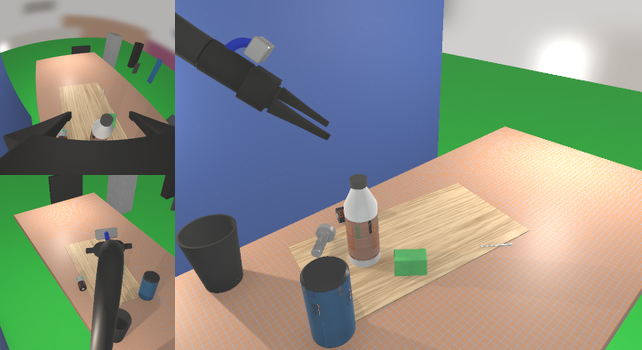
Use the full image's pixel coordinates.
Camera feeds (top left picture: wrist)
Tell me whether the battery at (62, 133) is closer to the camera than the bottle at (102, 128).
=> No.
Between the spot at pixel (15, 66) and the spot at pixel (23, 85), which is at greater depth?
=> spot at pixel (15, 66)
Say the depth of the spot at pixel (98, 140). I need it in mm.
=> 248
